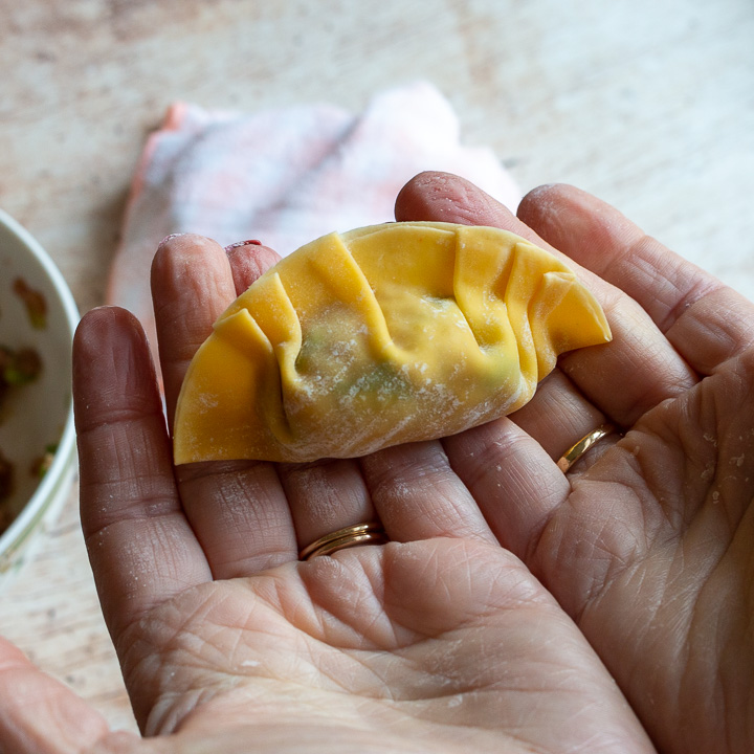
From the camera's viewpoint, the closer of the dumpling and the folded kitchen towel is the dumpling.
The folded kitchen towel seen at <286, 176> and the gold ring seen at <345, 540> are 0.146 meters apart.
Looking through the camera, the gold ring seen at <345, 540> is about 0.257 meters away.
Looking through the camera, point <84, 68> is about 0.388 meters away.
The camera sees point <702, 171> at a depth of 0.398 meters.
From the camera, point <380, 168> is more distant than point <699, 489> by 0.106 meters.
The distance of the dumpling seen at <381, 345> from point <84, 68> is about 0.194 meters.
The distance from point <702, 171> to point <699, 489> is 0.179 meters.
